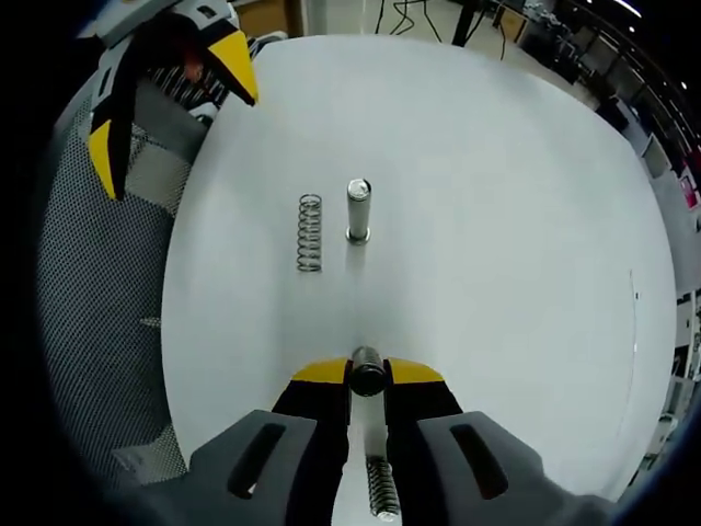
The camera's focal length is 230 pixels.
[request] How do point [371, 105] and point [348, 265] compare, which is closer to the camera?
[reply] Point [348, 265]
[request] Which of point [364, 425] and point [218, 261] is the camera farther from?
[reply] Point [218, 261]
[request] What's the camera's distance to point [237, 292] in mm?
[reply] 147 millimeters
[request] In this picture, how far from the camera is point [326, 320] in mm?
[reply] 142 millimeters
